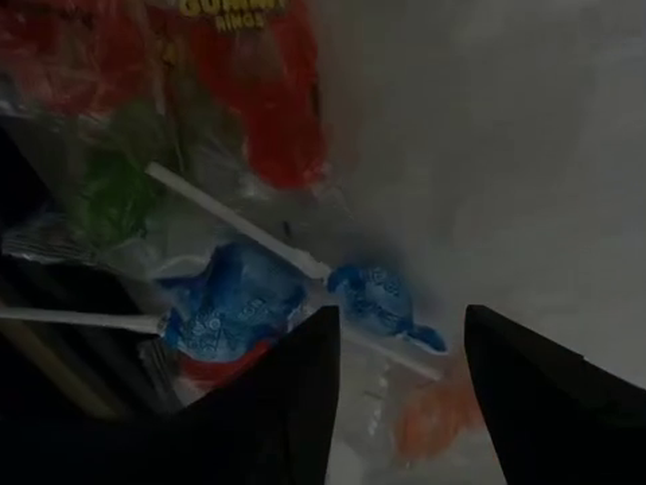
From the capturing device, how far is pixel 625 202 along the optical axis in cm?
11.0

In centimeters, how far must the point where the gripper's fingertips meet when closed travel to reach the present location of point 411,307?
2.1

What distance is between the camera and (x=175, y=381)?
0.145 m

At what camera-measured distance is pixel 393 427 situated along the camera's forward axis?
164 millimetres

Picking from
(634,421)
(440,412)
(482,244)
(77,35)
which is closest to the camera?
(634,421)

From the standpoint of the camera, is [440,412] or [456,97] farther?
[440,412]

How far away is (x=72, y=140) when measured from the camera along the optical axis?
108 millimetres

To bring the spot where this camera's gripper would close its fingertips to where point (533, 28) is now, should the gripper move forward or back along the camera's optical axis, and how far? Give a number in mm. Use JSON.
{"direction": "back", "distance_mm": 18}

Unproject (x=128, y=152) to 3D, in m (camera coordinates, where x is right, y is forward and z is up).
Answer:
(-0.045, 0.107, 0.021)

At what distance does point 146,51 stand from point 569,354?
10.4 centimetres

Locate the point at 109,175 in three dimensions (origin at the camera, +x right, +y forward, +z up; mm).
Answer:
(-50, 109, 16)

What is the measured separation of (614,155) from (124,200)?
12.2 centimetres

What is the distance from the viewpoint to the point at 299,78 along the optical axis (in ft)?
0.326

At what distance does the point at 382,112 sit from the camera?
4.06 inches

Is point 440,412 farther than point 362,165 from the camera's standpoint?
Yes

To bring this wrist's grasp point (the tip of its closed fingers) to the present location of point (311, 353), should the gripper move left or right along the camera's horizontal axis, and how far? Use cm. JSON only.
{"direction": "left", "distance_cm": 2.3}

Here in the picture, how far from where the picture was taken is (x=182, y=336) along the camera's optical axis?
120 mm

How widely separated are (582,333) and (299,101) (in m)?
0.117

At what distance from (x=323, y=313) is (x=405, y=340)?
0.049 metres

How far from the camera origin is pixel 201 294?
0.118 meters

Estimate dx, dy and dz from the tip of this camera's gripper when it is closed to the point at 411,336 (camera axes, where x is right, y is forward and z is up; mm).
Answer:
(6, 24, -9)

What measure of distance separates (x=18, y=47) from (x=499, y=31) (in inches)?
4.02

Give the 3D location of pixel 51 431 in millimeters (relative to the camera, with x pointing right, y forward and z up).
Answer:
(-22, 37, -15)

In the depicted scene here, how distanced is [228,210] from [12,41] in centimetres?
5.5

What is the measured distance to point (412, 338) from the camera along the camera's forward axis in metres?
0.133

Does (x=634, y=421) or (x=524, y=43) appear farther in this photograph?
(x=524, y=43)

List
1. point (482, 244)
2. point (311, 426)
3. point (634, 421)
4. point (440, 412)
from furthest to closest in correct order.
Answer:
point (440, 412) → point (482, 244) → point (311, 426) → point (634, 421)
